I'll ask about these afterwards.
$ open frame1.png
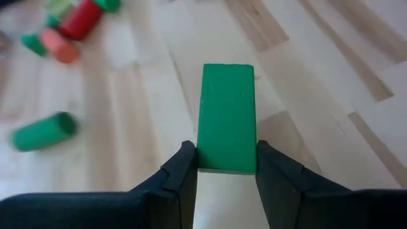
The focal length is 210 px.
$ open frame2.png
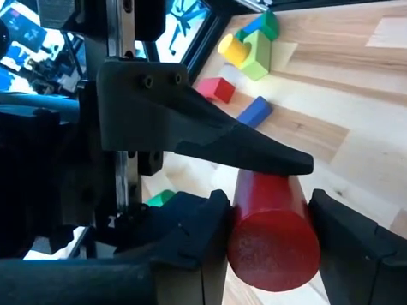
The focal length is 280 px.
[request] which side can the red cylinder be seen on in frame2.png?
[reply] right
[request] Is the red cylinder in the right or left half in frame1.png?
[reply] left
